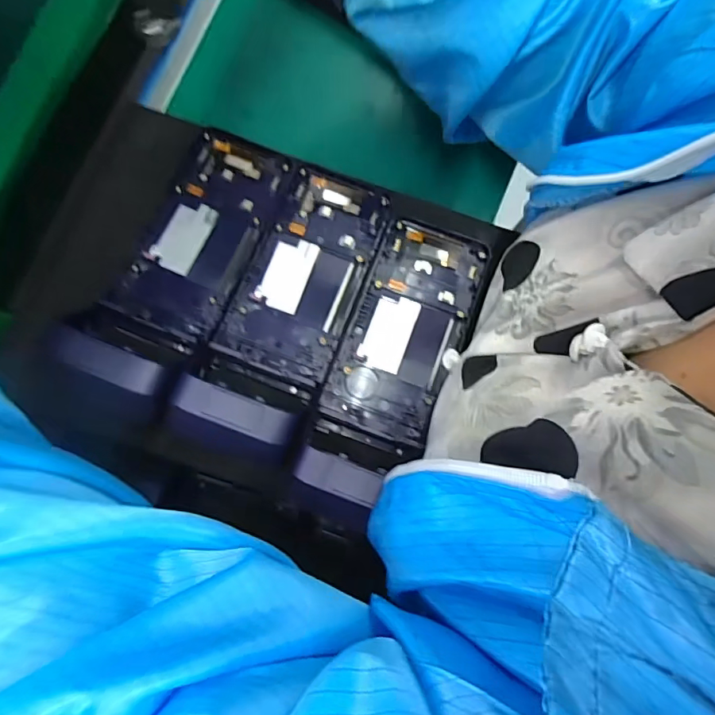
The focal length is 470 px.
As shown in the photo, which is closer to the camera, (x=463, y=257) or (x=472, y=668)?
(x=472, y=668)

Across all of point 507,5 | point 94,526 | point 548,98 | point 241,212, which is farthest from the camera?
point 241,212

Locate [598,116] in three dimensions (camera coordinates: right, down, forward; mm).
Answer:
(152, -152, 297)

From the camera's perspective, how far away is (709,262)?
17.1 cm

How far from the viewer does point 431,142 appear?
43.2cm

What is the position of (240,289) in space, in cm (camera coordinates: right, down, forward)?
(-8.6, -5.0, 34.8)

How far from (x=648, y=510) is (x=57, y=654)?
193mm

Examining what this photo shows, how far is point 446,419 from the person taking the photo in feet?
0.85

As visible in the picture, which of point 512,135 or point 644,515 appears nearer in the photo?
point 644,515

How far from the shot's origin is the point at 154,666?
0.14m

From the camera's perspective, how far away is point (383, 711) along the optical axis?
0.433 ft

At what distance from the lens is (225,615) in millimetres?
161

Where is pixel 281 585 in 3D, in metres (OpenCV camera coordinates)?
(-0.029, 0.087, 0.180)

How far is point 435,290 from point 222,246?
16.4cm

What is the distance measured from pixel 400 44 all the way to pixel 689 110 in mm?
159

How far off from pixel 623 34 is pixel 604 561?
28.9cm

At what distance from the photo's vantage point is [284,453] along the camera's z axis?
0.28m

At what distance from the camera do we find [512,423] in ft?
0.69

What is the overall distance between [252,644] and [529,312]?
0.631 feet

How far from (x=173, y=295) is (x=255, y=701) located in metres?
0.27

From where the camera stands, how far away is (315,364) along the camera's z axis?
33.7 cm

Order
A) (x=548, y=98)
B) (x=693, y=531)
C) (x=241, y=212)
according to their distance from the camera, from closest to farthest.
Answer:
1. (x=693, y=531)
2. (x=548, y=98)
3. (x=241, y=212)
